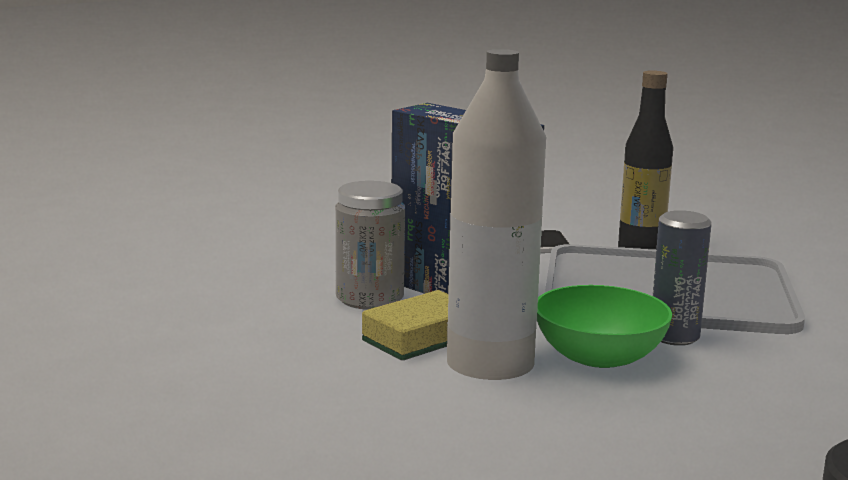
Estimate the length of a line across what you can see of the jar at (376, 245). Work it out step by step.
Real size ≈ 7.6 cm
Edges: (335, 245), (404, 245)
Apparent size = 404 - 335 = 69 px
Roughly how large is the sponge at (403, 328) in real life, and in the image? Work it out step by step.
Real size ≈ 9.0 cm
Edges: (364, 340), (447, 317)
Apparent size = sqrt((447 - 364)^2 + (340 - 317)^2) = 86 px
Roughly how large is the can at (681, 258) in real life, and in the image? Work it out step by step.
Real size ≈ 13.9 cm
Edges: (673, 344), (686, 211)
Apparent size = sqrt((686 - 673)^2 + (344 - 211)^2) = 134 px
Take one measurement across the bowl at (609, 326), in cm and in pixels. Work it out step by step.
Real size ≈ 12.5 cm
Edges: (539, 326), (668, 326)
Apparent size = 668 - 539 = 129 px
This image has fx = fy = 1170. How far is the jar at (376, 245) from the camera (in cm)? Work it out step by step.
Depth = focal length * real size / apparent size = 1170 * 7.6 / 69 = 128.9 cm
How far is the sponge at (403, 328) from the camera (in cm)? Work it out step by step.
Depth = focal length * real size / apparent size = 1170 * 9.0 / 86 = 122.4 cm
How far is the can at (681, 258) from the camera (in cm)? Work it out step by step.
Depth = focal length * real size / apparent size = 1170 * 13.9 / 134 = 121.4 cm
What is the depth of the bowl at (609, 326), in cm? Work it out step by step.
Depth = focal length * real size / apparent size = 1170 * 12.5 / 129 = 113.4 cm
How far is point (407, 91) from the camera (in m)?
2.513
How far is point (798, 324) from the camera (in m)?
1.263
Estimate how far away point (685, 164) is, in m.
1.957
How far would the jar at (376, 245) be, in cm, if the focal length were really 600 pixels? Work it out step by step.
Depth = focal length * real size / apparent size = 600 * 7.6 / 69 = 66.1 cm
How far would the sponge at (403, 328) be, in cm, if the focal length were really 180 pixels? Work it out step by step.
Depth = focal length * real size / apparent size = 180 * 9.0 / 86 = 18.8 cm
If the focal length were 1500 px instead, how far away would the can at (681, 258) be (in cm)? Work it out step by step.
Depth = focal length * real size / apparent size = 1500 * 13.9 / 134 = 155.6 cm
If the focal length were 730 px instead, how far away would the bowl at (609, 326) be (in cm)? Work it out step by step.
Depth = focal length * real size / apparent size = 730 * 12.5 / 129 = 70.7 cm
